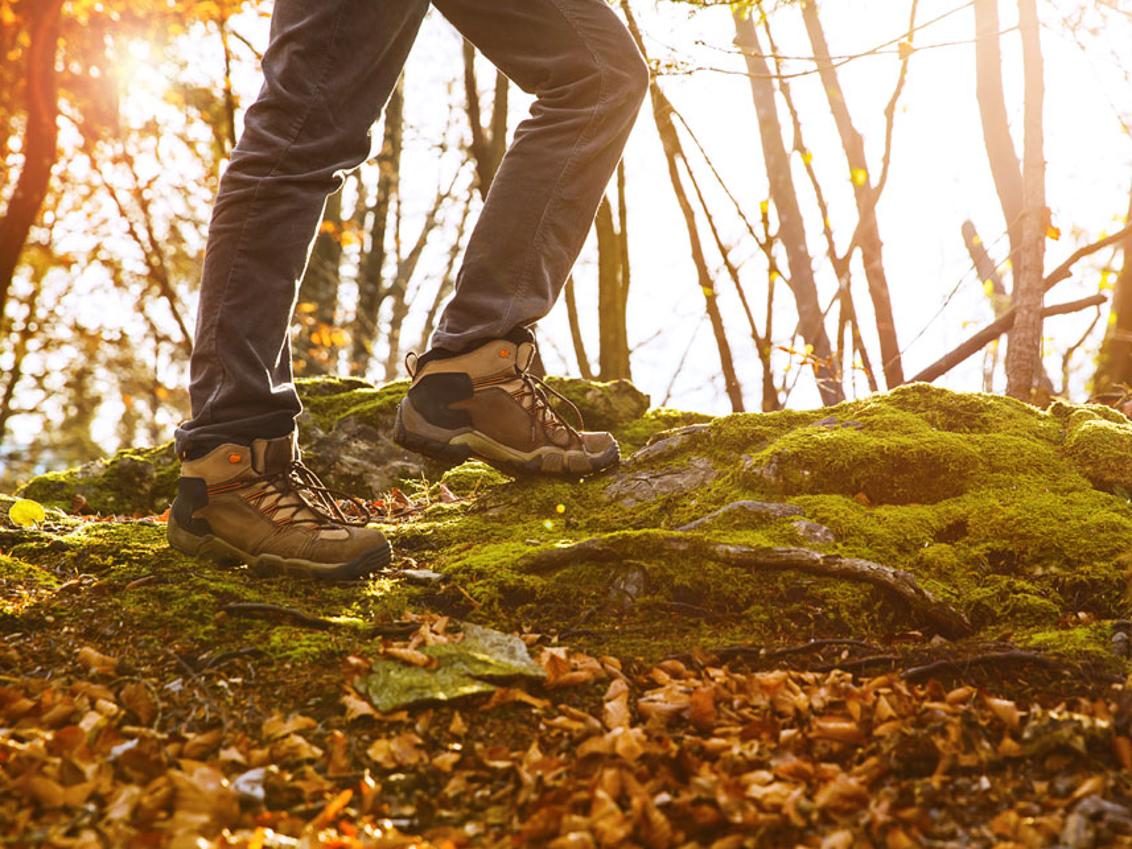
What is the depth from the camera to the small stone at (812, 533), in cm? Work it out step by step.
Edges: (790, 525), (834, 540)
Actual size across the line of sight ≈ 14.4 cm
Size in the image = √((834 − 790)² + (540 − 525)²) = 46 px
Focal length ≈ 790 px
Distance = focal length × actual size / size in the image = 790 × 14.4 / 46 = 247.3 cm
